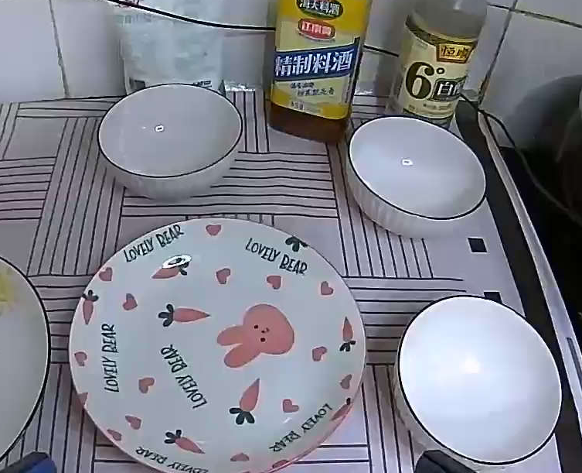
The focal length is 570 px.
depth of the spot at (x=556, y=310):
461 millimetres
the spot at (x=530, y=226) or the spot at (x=455, y=399) nearer camera:
the spot at (x=455, y=399)
est. distance the spot at (x=261, y=303) to the spot at (x=48, y=323):
154 millimetres
direct distance the spot at (x=285, y=378)–the spot at (x=291, y=320):
46 millimetres
measured depth of the spot at (x=285, y=378):
384 millimetres
the spot at (x=261, y=303) depth from viewpoint:
420 millimetres
estimated 3D distance, the spot at (x=556, y=310) to the spot at (x=530, y=226):
94 millimetres
